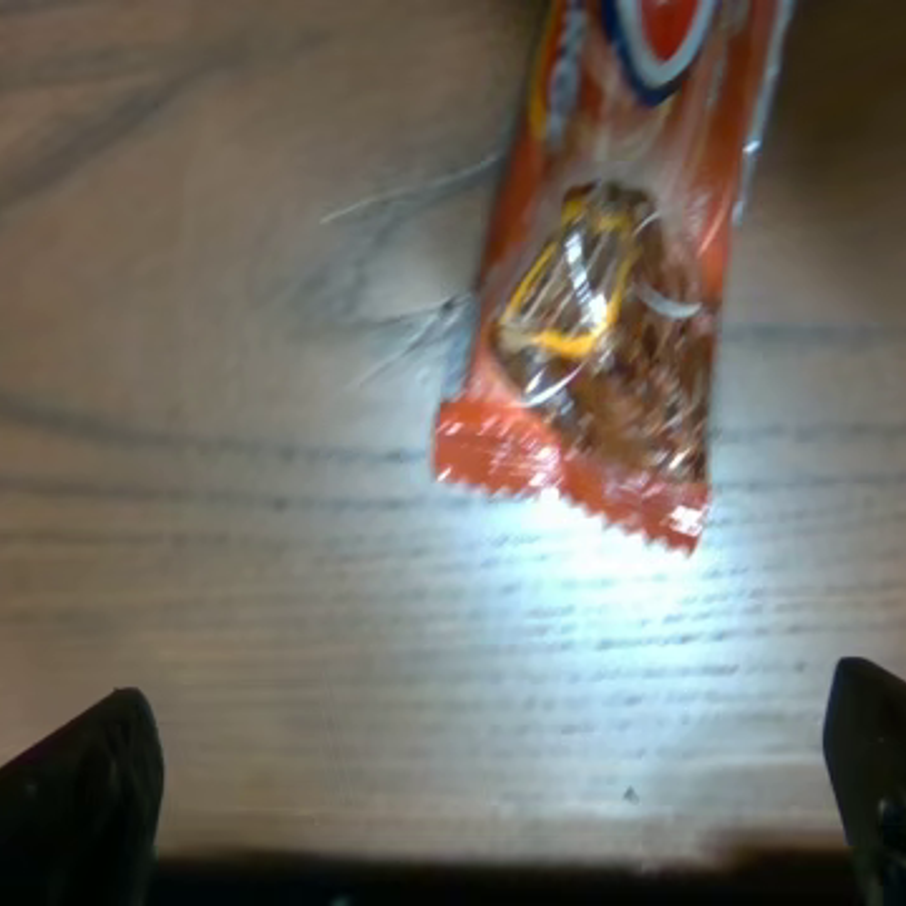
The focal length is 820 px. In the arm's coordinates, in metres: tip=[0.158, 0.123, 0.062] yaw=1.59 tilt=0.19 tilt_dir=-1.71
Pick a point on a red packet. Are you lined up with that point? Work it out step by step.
Red packet: pixel (572, 419)
Where the gripper would land: (537, 511)
Offset right in the picture ~ 0.005 m
Offset up in the picture ~ 0.021 m
Picture right, in the arm's axes = (cos(yaw), sin(yaw)) = (cos(1.59), sin(1.59)) = (-0.019, 1.000)
Picture up, in the arm's axes = (-sin(yaw), cos(yaw)) = (-1.000, -0.019)
Move = offset right * picture right + offset up * picture up = 0.005 * (-0.019, 1.000) + 0.021 * (-1.000, -0.019) = (-0.021, 0.005) m
Goal = tip + move = (0.158, 0.123) + (-0.021, 0.005) = (0.137, 0.128) m
Distance to move = sqrt((-0.021)**2 + 0.005**2) = 0.022 m
Lined up (within 0.02 m)? 0.022 >= 0.02, so no
